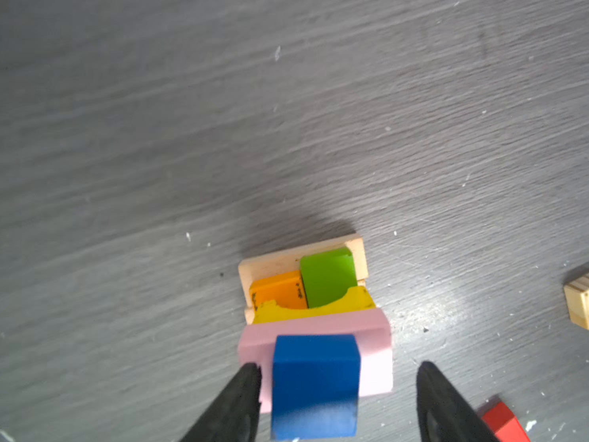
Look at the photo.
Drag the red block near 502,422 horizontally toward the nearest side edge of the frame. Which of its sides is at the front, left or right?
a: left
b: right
b
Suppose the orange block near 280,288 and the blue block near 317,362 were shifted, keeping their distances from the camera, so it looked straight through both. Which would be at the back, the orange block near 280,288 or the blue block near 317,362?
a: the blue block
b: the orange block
b
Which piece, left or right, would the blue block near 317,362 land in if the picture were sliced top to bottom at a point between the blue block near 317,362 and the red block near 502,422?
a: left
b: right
a
